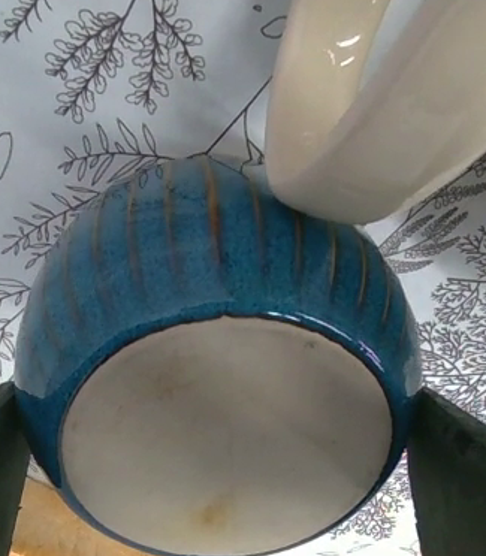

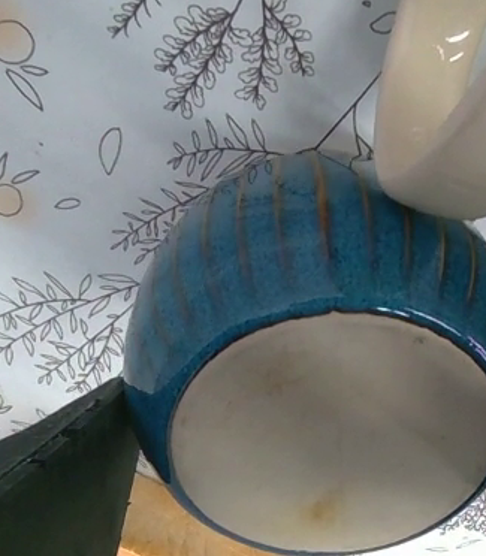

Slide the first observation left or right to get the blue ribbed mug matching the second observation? right
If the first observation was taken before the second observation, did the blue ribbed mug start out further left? yes
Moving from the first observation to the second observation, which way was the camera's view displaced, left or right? left
